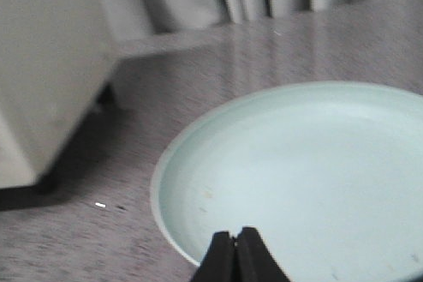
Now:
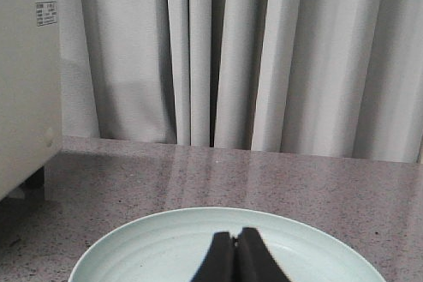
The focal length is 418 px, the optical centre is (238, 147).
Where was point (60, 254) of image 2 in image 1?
[143, 161]
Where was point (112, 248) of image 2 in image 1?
[187, 149]
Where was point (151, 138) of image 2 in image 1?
[205, 21]
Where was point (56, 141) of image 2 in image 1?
[112, 52]
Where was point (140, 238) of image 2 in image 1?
[211, 134]
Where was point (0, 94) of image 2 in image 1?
[38, 20]
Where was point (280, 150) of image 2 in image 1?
[346, 1]
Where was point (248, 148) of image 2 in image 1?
[310, 8]
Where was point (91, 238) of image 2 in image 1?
[167, 141]
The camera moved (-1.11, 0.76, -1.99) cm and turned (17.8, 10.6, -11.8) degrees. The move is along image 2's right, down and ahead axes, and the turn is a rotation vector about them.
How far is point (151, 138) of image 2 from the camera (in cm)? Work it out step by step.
Same point in image 1: (205, 21)
Lens distortion: small
With the camera's turn undone = (205, 21) rotated by (-17.8, -10.6, 11.8) degrees = (142, 141)
Disparity in x = 142 − 151 = -9 px, too small to triangulate
Depth ≈ 65.8 cm
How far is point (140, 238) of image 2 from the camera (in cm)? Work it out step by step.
Same point in image 1: (211, 134)
Lens distortion: small
With the camera's turn undone = (211, 134) rotated by (-17.8, -10.6, 11.8) degrees = (118, 254)
Disparity in x = 118 − 140 = -22 px
Pixels from centre = 118 − 238 = -120 px
Depth = (focal length × move right − pixels from centre × move ahead) / disparity = (418 × (-1.11) − (-120) × (-1.99)) / (-22) = (-463.98 − 238.8) / (-22) = -702.78 / (-22) = 31.9 cm
